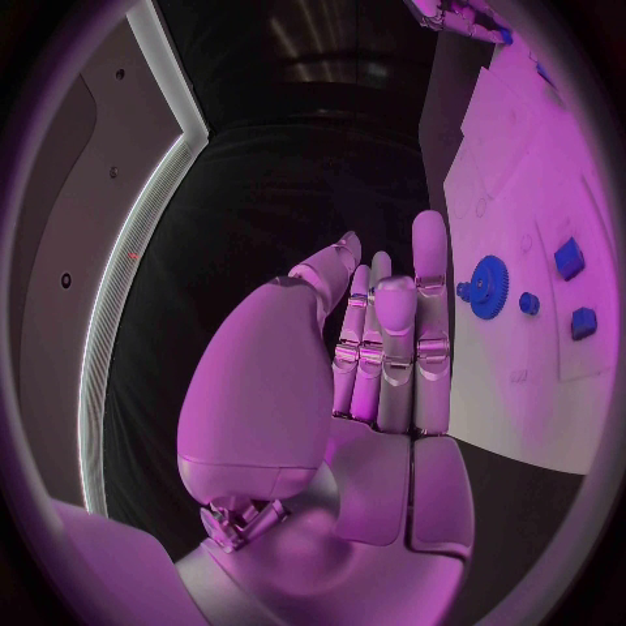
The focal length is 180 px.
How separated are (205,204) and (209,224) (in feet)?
0.677

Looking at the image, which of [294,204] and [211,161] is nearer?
[294,204]

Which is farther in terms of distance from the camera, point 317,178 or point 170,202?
point 170,202

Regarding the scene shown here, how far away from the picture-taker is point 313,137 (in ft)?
3.083

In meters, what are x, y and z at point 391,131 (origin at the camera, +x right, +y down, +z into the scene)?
(0.511, -0.974, 0.867)

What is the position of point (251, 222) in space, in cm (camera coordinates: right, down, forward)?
(-32.2, -36.6, 80.6)

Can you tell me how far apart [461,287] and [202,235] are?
44.14 inches

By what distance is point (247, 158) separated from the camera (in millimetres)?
1000

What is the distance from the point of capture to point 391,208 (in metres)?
0.708

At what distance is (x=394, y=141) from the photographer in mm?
835

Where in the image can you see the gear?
(491, 286)

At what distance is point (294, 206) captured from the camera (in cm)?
78.8

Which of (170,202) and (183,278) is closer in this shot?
(183,278)

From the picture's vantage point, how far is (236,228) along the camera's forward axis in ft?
2.668

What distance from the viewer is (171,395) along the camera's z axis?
0.635 m

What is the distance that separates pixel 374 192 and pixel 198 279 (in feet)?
3.065

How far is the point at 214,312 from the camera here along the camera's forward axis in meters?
0.706

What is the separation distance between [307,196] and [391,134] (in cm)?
71.6
